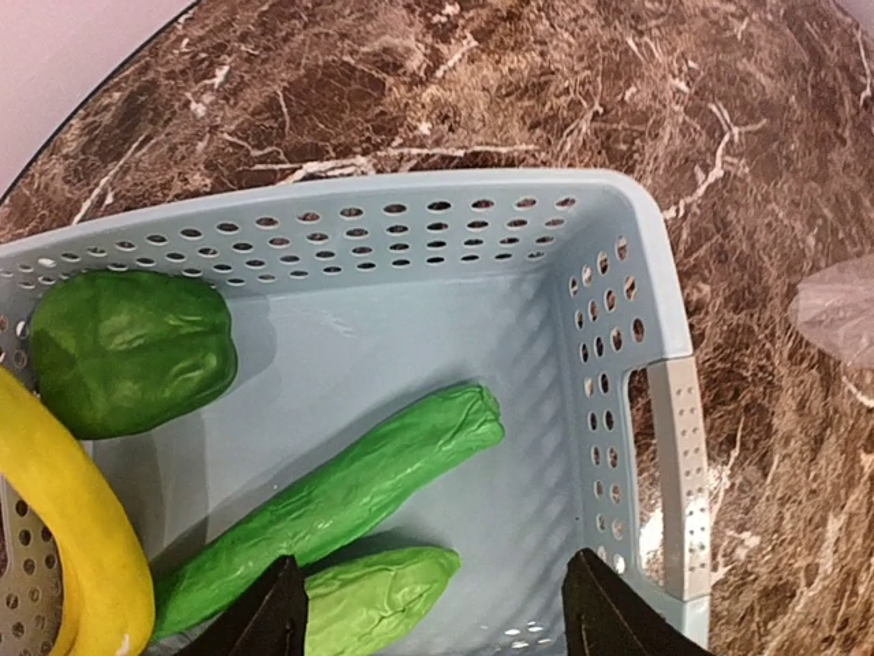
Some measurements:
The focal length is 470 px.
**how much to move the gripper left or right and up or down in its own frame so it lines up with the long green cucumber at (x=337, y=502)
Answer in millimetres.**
left by 37 millimetres / down by 43 millimetres

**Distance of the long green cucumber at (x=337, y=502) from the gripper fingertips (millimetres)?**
87 millimetres

